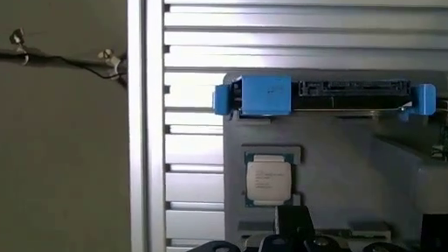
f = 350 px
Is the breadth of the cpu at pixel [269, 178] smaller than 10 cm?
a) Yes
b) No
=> a) Yes
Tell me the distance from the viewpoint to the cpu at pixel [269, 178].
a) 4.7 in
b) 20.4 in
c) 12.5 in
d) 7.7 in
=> c) 12.5 in
